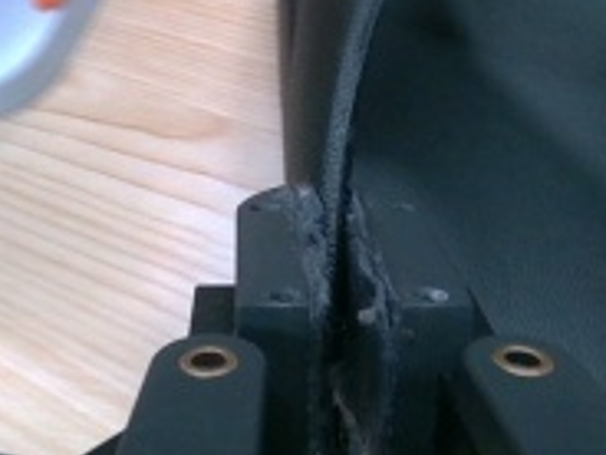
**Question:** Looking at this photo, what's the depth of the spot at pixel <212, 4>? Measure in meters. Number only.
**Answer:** 0.191

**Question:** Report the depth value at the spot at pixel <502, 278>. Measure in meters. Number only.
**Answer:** 0.138

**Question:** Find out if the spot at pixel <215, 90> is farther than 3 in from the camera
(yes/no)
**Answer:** yes

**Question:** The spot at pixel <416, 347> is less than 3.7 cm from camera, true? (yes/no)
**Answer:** no

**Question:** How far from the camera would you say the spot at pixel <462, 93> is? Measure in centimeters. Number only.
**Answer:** 15.7

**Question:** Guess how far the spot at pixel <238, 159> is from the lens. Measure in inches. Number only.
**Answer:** 6.8

